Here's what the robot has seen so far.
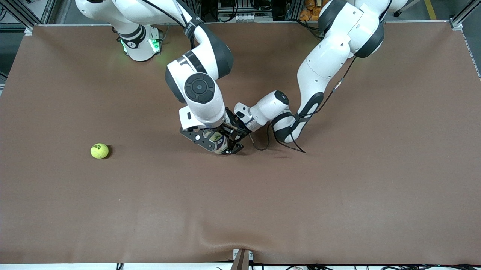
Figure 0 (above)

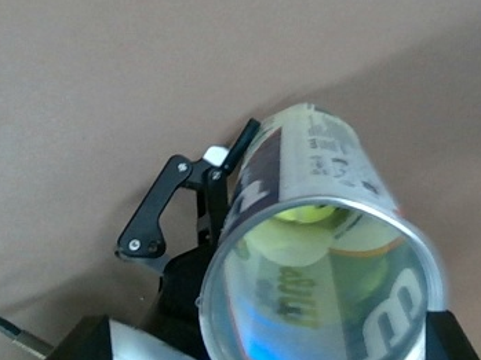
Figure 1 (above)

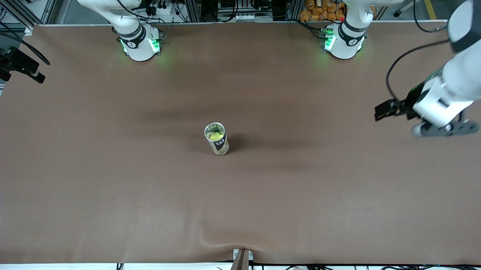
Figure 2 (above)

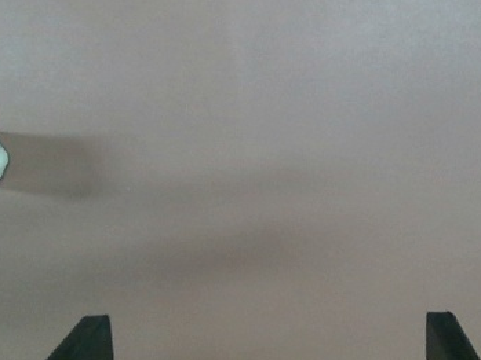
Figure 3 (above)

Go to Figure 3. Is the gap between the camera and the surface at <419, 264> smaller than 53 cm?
No
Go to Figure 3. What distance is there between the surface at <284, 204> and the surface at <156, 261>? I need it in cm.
18.6
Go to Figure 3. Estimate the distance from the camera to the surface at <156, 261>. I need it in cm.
72.7
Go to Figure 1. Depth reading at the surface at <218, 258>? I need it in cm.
16.8
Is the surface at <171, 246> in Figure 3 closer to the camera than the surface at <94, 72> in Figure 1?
No
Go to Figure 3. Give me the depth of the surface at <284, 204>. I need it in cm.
68.2
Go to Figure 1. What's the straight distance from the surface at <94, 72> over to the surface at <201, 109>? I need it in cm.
7.4
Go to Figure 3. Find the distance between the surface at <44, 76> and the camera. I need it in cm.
70.5
